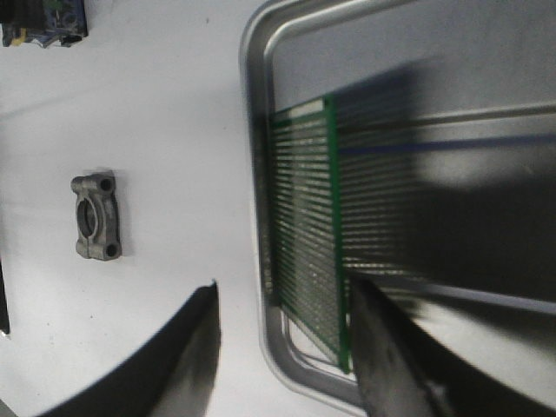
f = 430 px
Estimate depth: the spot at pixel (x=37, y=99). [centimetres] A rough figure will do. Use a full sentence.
The z-distance from the camera to the spot at pixel (x=37, y=99) is 33 cm.
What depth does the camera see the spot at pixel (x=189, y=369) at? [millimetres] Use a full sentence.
The estimated depth of the spot at pixel (x=189, y=369) from the camera is 85 mm.
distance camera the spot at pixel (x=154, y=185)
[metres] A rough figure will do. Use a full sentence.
The distance from the camera to the spot at pixel (x=154, y=185) is 0.23 m.
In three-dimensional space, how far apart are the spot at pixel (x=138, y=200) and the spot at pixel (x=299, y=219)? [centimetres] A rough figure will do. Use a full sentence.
The segment joining the spot at pixel (x=138, y=200) and the spot at pixel (x=299, y=219) has a length of 13 cm.
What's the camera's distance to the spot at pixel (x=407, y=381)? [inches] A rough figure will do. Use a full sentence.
The spot at pixel (x=407, y=381) is at a depth of 3 in.
